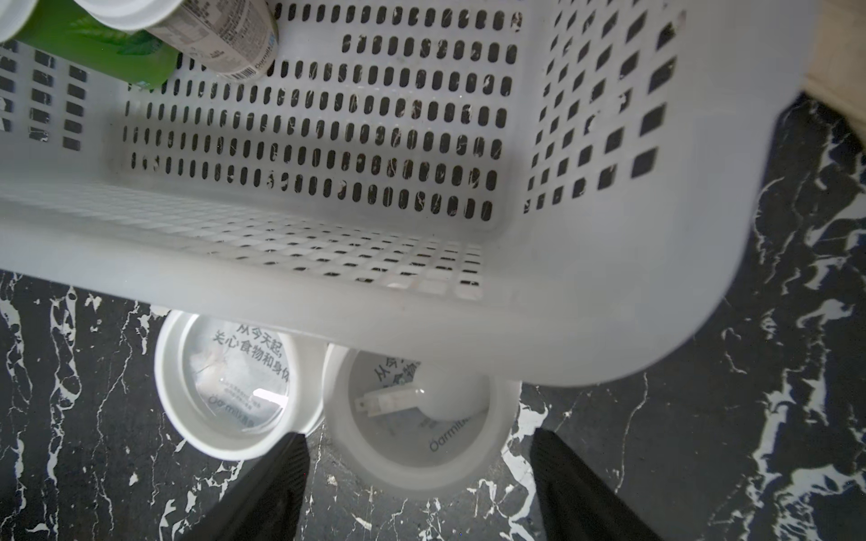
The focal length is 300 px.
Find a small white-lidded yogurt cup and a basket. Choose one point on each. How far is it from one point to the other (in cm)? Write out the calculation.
Small white-lidded yogurt cup: pixel (239, 376), depth ≈ 12.5 cm
Basket: pixel (473, 188), depth ≈ 16.8 cm
Offset across the image ≈ 13.4 cm
Depth offset = 16.8 − 12.5 = 4.3 cm
Total distance = √(offset across the image² + depth offset²) = √(13.4² + 4.3²) = 14.1 cm
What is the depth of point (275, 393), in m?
0.120
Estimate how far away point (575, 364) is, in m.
0.068
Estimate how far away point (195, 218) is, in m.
0.137
